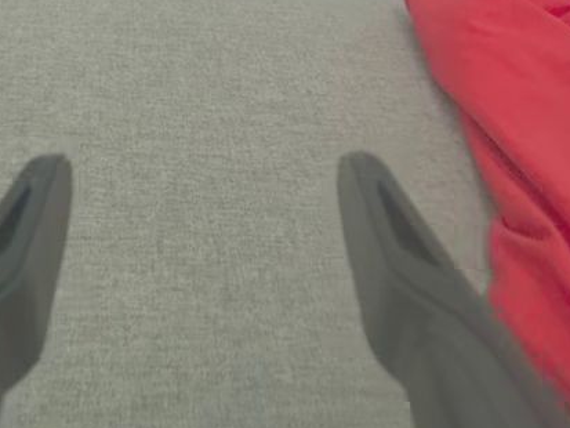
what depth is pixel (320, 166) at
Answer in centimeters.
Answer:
I'd say 26.9 centimeters.
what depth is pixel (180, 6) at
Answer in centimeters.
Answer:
I'd say 35.1 centimeters.
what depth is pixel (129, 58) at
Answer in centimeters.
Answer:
I'd say 29.8 centimeters.
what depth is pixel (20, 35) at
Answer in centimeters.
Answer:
I'd say 29.6 centimeters.
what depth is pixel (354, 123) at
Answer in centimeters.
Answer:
I'd say 29.4 centimeters.
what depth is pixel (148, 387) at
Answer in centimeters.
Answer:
I'd say 19.1 centimeters.
